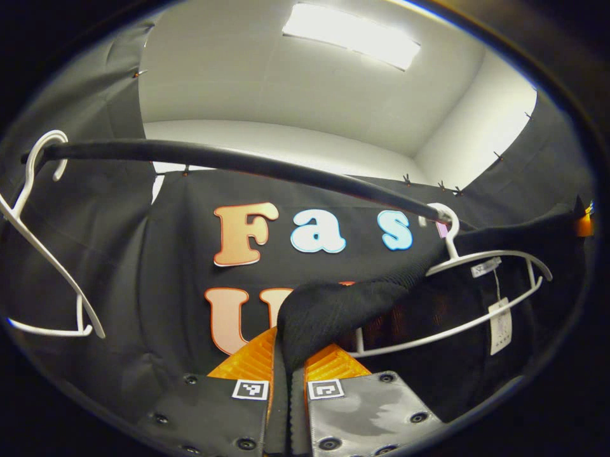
> how far apart the black rail at (239, 162) and pixel (433, 132)
2518 millimetres.
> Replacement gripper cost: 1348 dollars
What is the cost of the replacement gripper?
1348 dollars
> Distance from pixel (407, 101) to pixel (243, 131)?
1611 millimetres.
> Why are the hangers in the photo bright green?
They aren't green; they're white.
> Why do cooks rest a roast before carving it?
So it keeps more of its juices.
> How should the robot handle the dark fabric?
Grip it gently and avoid snagging or stretching it.
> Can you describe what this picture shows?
A gripper with orange fingers holds dark fabric near white hangers on a black rail, with colourful letters on a black backdrop behind.
